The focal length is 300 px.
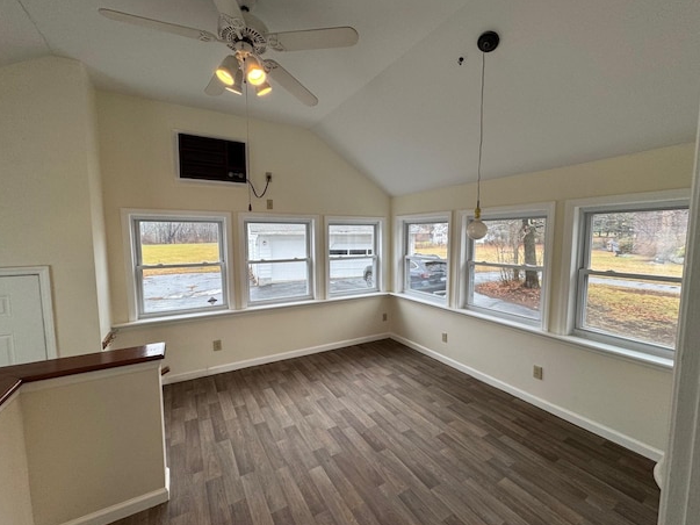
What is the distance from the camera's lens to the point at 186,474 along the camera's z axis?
207cm

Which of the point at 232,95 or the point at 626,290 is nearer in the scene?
the point at 626,290

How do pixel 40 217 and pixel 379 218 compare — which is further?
pixel 379 218

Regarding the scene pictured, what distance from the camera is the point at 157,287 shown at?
3.30 m

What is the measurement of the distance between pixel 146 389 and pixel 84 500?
0.64 metres

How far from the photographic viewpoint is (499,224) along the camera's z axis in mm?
3357

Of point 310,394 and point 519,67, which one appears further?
point 310,394

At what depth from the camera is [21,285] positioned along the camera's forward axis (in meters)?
2.27

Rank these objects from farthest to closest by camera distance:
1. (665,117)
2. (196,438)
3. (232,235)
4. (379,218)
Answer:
(379,218) > (232,235) > (196,438) > (665,117)

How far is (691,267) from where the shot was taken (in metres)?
0.39

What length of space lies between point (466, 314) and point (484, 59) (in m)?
2.50

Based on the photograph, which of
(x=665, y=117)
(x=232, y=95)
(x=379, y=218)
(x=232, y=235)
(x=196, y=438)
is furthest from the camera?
(x=379, y=218)

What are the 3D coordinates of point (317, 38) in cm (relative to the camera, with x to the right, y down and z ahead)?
(-17, -116, 157)

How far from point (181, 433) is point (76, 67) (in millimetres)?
2999

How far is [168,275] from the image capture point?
335 centimetres

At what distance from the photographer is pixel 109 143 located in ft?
9.41

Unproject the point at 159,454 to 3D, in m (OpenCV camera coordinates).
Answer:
(-1.14, 1.15, 1.81)

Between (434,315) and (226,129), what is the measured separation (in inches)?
133

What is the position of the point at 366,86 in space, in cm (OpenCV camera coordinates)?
(15, -164, 283)

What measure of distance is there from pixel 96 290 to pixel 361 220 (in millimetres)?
3097

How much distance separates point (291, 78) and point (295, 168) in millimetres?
1946

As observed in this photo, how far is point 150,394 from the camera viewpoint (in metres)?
1.75

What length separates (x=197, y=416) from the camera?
2.71m
